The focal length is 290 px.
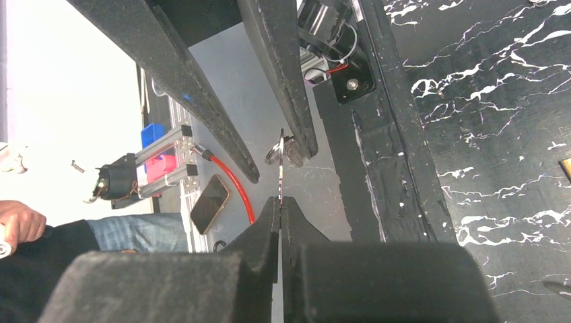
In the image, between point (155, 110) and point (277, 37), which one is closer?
point (277, 37)

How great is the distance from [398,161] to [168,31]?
0.42m

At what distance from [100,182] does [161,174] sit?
186 mm

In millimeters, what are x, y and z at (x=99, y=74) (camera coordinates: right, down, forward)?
(-1363, -661, 2119)

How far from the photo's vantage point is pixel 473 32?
395 mm

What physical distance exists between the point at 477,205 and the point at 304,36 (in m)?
0.32

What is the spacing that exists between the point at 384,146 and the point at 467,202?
5.51 inches

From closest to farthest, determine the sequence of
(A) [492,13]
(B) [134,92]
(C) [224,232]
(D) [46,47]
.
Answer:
1. (A) [492,13]
2. (C) [224,232]
3. (D) [46,47]
4. (B) [134,92]

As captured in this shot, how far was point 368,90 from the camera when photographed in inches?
18.96

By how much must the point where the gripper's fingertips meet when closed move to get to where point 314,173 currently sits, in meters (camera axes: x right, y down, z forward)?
(0.054, -0.003, 0.390)

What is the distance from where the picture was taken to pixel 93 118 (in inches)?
79.68

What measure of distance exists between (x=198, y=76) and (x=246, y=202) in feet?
1.79

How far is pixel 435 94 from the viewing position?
0.42 meters

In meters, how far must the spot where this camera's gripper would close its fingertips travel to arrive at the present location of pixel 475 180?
0.35

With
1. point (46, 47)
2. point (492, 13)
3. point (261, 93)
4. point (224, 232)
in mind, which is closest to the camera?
point (492, 13)

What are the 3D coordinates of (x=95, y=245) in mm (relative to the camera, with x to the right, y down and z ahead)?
(-521, 223, 793)

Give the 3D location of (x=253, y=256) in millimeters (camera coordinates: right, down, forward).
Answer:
(-8, 24, 74)

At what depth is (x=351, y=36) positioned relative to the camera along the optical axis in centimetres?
48.5

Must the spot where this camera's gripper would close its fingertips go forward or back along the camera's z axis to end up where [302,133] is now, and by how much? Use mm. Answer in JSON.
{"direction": "back", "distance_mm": 23}

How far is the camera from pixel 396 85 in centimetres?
45.8

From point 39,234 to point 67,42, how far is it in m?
1.88

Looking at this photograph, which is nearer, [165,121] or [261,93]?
[261,93]

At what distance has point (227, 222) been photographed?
675 millimetres

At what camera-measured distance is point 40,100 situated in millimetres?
1826

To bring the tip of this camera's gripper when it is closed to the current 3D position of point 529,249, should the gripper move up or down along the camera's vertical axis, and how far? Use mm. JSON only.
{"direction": "down", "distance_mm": 84}

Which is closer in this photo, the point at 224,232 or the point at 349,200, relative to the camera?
the point at 349,200

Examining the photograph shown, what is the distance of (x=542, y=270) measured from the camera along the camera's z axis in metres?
0.34
